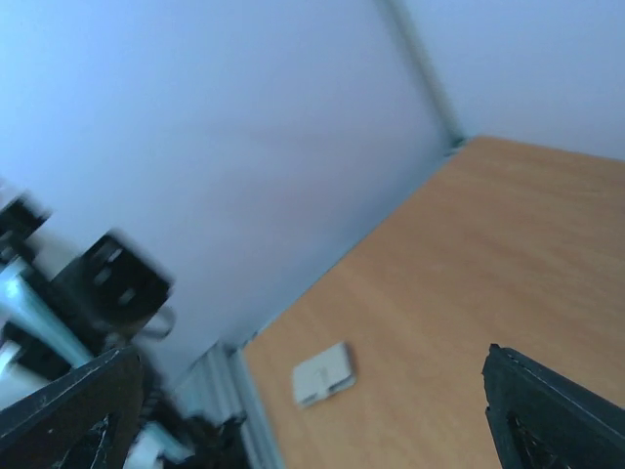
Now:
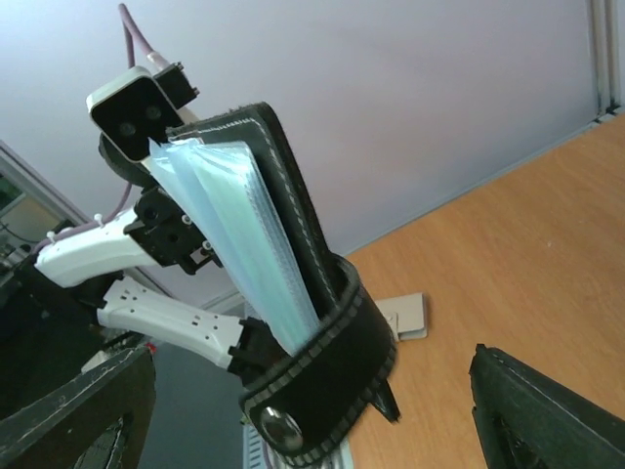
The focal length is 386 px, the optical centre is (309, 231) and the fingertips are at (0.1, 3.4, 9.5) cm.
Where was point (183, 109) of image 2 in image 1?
[32, 237]
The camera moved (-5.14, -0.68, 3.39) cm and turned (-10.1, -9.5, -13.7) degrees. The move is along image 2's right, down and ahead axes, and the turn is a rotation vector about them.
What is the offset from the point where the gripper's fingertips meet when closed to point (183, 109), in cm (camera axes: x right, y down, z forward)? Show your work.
Match in image 1: (32, 237)
Lens distortion: small
With the camera's turn undone = (32, 237) rotated by (10.1, 9.5, 13.7) degrees = (127, 117)
Shift in x = 127 - 183 = -56 px
Pixels from centre = 127 - 309 = -182 px
Depth = (focal length * move right - pixels from centre * move ahead) / shift = (386 * (-5.14) - (-182) * 3.39) / (-56) = (-1984.04 - (-616.98)) / (-56) = -1367.06 / (-56) = 24.4 cm
Right of the camera = (x - centre x) * depth / focal length = (183 - 309) * 24.4 / 386 = -8.0 cm
Down from the camera = (y - centre y) * depth / focal length = (109 - 231) * 24.4 / 386 = -7.7 cm
Offset = (right, down, depth) - fingertips = (-8.0, -7.7, 24.4) - (0.1, 3.4, 9.5) = (-8.1, -11.1, 14.9) cm
Between the fingers? no
